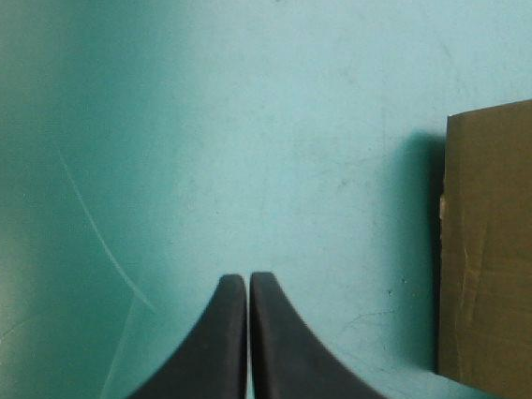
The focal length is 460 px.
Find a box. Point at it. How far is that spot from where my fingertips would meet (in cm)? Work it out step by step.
Where the fingertips would meet: pixel (249, 307), depth ≈ 12.0 cm
Box: pixel (494, 201), depth ≈ 29.1 cm
Ahead = object depth − fingertip depth = 29.1 − 12.0 = 17.1 cm
Right of the fingertips ≈ 15.4 cm
Down from the fingertips ≈ -2.2 cm
Total distance = √(ahead² + right² + down²) = √(17.1² + 15.4² + (-2.2)²) = 23.1 cm
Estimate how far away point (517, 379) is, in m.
0.27
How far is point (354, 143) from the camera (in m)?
0.34
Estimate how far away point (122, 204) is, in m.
0.29
